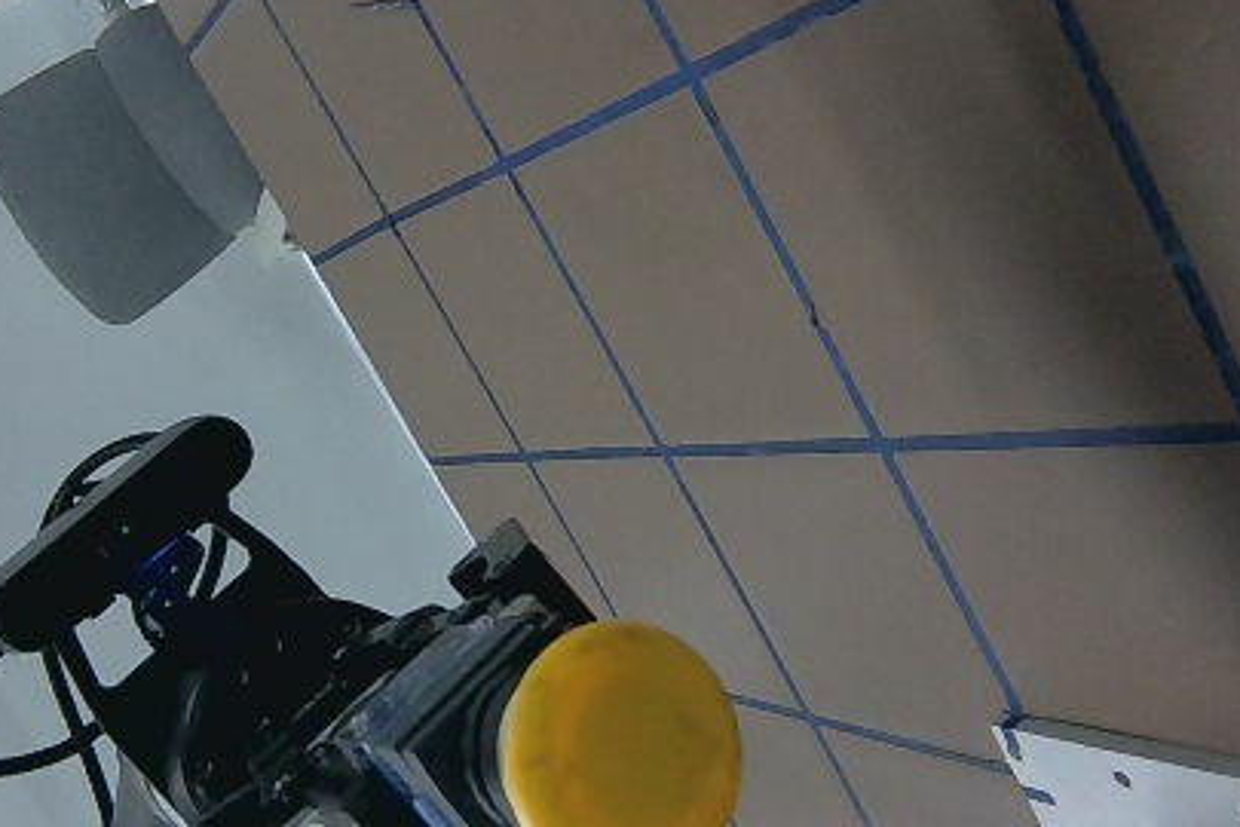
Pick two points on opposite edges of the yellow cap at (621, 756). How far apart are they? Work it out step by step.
Real span ≈ 3.8 cm
Opposite edges: (500, 756), (739, 756)
Span in the image = 739 - 500 = 239 px
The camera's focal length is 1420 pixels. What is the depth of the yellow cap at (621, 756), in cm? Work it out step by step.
Depth = focal length * real span / span in the image = 1420 * 3.8 / 239 = 22.6 cm
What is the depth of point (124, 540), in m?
0.39
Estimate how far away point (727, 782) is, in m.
0.22
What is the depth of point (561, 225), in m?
0.99
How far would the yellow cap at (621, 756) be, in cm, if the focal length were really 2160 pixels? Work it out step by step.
Depth = focal length * real span / span in the image = 2160 * 3.8 / 239 = 34.3 cm
